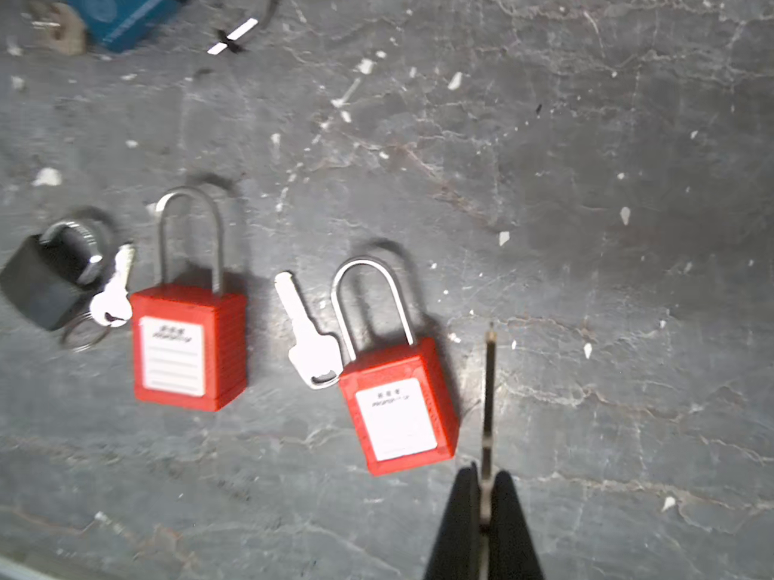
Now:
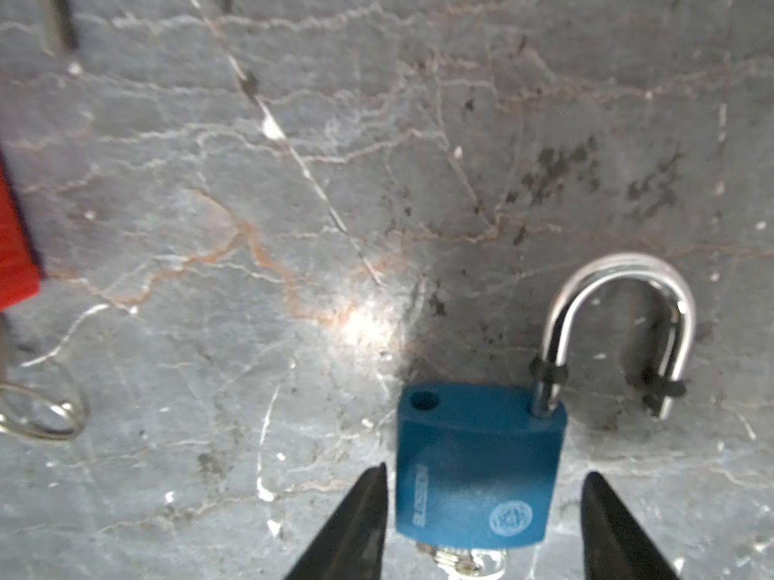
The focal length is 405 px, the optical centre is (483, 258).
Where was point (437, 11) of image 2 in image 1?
out of view
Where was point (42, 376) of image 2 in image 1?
out of view
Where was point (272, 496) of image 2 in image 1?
[16, 54]
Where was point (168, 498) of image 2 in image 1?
out of view
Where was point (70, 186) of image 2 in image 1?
out of view
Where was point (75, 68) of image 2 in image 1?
out of view
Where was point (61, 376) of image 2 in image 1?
out of view
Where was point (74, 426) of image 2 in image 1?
out of view
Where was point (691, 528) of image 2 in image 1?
[276, 102]
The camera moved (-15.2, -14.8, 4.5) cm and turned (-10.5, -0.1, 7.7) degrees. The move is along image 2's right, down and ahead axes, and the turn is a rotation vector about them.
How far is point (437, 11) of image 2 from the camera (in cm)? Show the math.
In image 1: out of view, so can't triangulate
Estimated depth ~ 7.0 cm
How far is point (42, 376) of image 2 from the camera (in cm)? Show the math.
In image 1: out of view, so can't triangulate
Estimated depth ~ 10.2 cm
